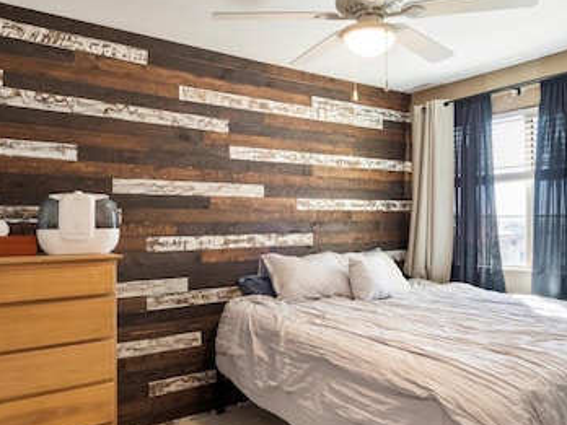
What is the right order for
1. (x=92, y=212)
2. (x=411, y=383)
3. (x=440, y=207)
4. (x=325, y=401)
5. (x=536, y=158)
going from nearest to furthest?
(x=411, y=383) → (x=325, y=401) → (x=92, y=212) → (x=536, y=158) → (x=440, y=207)

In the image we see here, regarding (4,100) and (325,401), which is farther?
(4,100)

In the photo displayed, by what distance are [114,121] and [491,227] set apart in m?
2.75

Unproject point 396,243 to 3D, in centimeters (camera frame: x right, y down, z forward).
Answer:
(103, 28, 407)

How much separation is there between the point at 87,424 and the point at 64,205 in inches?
41.4

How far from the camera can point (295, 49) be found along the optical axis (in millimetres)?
3158

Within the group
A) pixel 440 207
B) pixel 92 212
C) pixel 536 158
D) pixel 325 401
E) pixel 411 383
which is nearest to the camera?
pixel 411 383

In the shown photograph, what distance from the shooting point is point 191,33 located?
9.65 ft

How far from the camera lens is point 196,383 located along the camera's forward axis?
3065 mm

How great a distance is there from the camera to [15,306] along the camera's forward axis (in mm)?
2144

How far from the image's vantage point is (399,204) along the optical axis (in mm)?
4112

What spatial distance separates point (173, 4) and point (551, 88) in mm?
2471

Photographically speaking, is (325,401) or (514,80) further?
(514,80)

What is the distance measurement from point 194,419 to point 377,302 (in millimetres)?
1406

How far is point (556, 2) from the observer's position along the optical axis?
7.79 feet

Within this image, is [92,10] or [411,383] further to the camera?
[92,10]

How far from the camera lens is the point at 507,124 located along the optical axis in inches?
135

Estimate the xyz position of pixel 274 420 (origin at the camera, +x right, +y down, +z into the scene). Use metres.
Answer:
(-0.05, 1.35, 2.98)

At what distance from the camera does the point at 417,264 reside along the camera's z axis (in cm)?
384

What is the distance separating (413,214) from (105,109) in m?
2.53

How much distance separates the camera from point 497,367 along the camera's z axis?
5.00 ft

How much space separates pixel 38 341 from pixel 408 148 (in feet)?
10.6

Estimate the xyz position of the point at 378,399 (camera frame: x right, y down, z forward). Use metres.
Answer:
(0.36, 0.71, 1.70)
